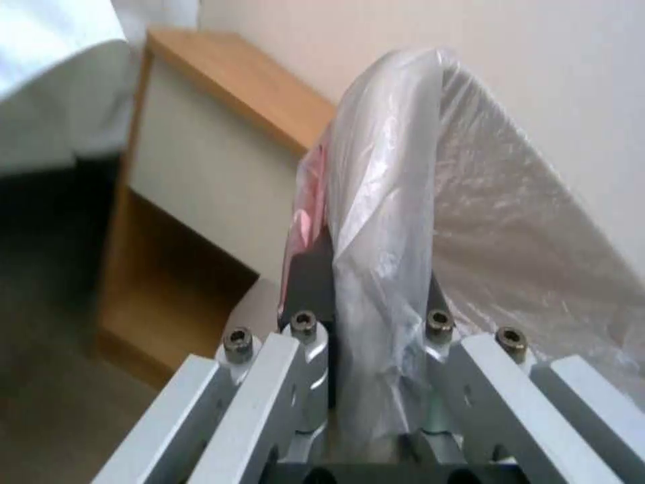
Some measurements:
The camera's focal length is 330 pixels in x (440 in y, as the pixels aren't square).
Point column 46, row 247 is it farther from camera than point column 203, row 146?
yes
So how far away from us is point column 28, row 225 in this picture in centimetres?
65.4 centimeters
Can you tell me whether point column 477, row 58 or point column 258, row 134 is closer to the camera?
point column 258, row 134
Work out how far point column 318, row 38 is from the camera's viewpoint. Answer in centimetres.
69.1 centimeters
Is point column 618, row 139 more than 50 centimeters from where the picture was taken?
yes
